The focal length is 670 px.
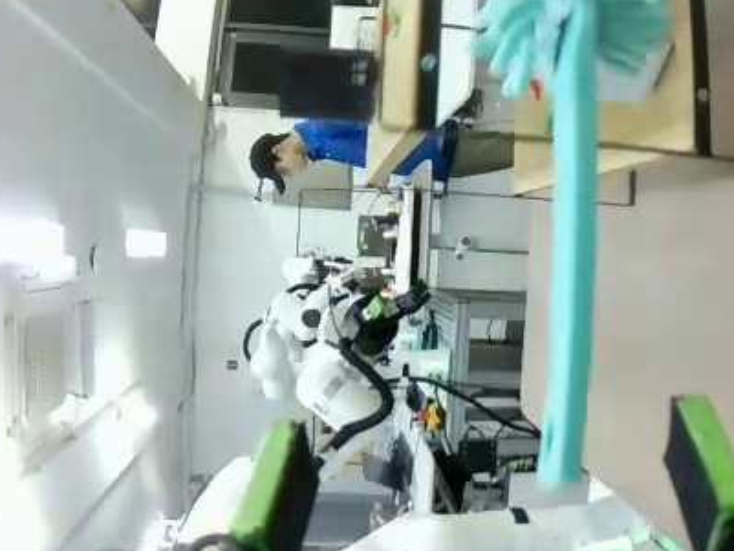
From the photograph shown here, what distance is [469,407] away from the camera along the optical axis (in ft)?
7.993

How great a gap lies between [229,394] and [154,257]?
1.687m

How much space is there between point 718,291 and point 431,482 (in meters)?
1.997

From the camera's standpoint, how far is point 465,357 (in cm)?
243.8

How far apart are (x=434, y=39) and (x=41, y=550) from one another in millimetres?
3332

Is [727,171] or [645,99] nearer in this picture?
[645,99]

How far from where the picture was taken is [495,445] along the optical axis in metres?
2.397

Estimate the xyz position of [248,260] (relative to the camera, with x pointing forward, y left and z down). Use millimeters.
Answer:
(6076, 1100, -128)

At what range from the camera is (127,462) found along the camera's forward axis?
4230mm

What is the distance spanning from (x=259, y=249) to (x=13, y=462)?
3679mm

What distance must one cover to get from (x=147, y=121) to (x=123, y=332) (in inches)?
58.71

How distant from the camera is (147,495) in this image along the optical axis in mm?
4694

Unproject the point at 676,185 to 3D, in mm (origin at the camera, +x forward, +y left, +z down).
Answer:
(670, -338, -95)

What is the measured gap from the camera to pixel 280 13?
19.789 feet

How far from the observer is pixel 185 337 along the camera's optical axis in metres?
5.923

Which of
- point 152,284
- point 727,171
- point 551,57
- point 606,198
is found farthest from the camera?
point 152,284

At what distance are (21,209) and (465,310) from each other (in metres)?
2.001

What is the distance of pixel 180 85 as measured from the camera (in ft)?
17.221

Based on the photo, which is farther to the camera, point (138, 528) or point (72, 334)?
point (138, 528)

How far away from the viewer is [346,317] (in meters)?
1.108

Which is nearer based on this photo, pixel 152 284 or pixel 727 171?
pixel 727 171

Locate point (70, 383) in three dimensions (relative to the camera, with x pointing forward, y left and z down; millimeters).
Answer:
(3341, 1604, 598)

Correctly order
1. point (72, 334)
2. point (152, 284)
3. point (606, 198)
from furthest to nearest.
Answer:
point (152, 284) > point (72, 334) > point (606, 198)
